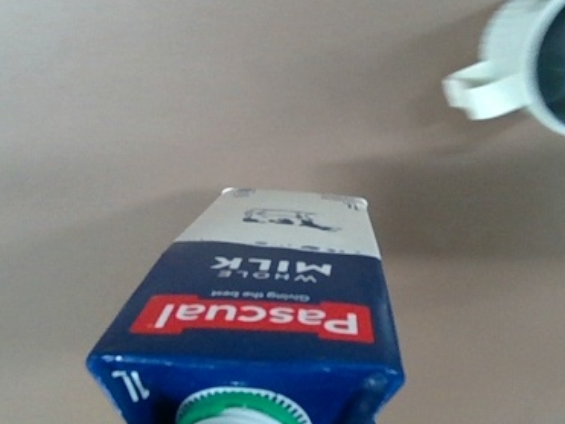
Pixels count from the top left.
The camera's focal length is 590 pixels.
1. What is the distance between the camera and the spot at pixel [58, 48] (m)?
0.396m
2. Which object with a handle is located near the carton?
A white mug is located near the carton.
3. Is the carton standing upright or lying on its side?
The carton is standing upright.
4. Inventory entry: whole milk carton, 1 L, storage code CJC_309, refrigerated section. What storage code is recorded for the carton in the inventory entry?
CJC_309
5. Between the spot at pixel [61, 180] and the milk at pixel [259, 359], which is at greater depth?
the spot at pixel [61, 180]
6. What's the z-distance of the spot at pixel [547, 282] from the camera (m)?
0.430m
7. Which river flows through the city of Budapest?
The Danube
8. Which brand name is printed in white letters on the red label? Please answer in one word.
Pascual
